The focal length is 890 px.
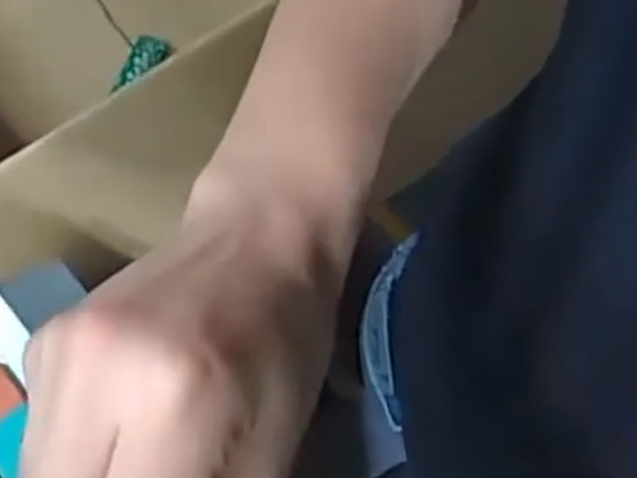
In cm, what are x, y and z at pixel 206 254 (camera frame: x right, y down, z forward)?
(-3.3, 0.4, 25.8)

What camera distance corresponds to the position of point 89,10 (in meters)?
0.890

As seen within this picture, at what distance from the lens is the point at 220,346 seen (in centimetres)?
21.8

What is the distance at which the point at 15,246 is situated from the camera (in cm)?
60.3

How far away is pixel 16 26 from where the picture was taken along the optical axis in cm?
86.2

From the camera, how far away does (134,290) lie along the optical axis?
227mm

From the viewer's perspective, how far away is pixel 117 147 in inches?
24.46

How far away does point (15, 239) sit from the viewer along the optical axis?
1.975ft

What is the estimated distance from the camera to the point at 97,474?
0.686 feet

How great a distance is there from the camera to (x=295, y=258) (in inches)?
10.49
